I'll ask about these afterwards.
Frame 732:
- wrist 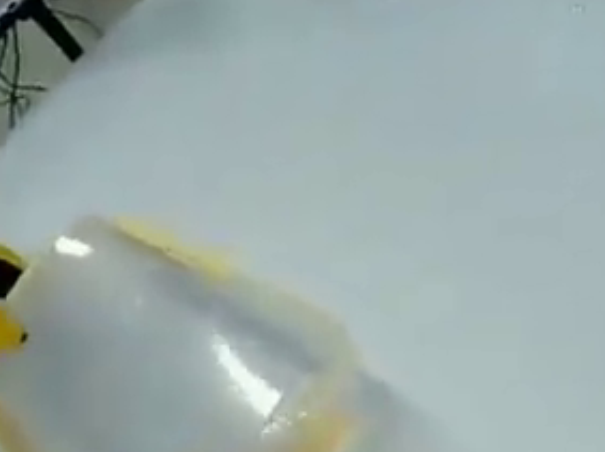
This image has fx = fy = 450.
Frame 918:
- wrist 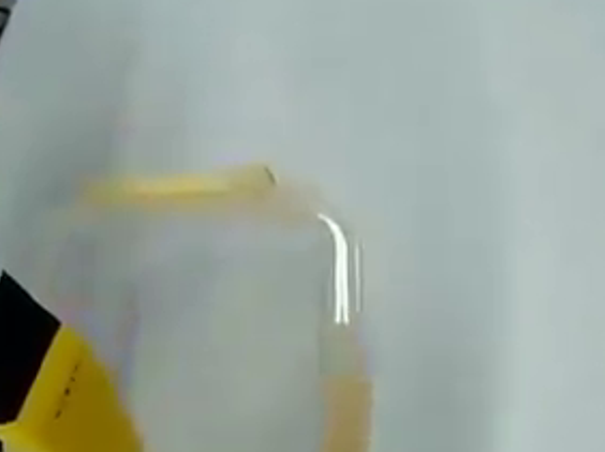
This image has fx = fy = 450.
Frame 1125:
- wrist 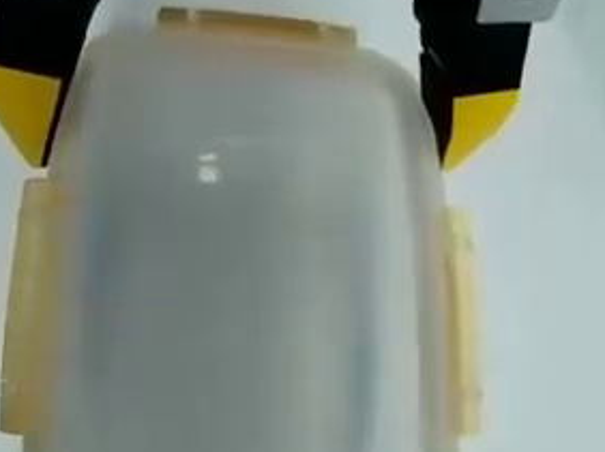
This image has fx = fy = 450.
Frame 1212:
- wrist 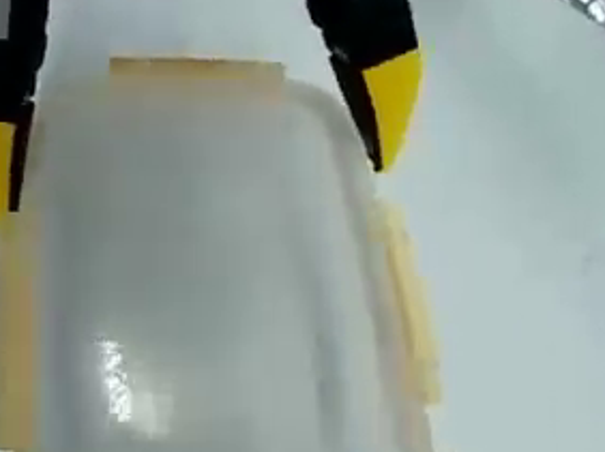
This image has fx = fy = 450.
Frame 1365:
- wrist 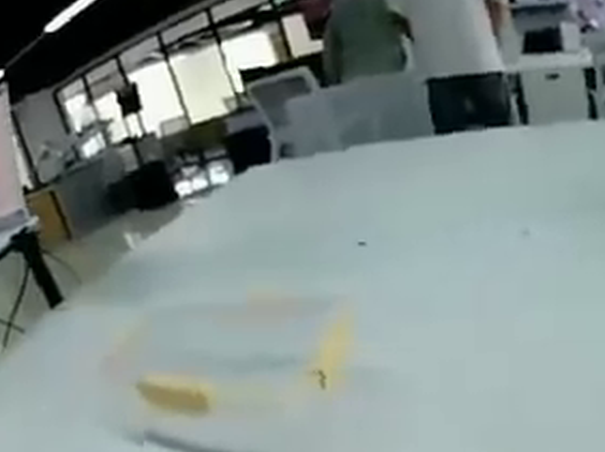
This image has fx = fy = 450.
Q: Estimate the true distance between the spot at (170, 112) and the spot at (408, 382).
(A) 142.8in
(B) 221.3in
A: B
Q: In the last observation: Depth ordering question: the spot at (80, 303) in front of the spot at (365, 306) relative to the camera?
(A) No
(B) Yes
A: A
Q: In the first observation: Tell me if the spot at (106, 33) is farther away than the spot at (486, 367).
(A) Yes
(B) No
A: A
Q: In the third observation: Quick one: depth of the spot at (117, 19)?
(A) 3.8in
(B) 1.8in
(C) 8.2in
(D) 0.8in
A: C
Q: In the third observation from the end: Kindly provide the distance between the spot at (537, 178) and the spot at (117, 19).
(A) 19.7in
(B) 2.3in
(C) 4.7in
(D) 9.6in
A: D
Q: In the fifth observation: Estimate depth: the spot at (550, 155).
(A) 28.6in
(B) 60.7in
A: A
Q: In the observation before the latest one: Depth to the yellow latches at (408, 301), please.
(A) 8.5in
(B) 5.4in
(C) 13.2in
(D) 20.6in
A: A
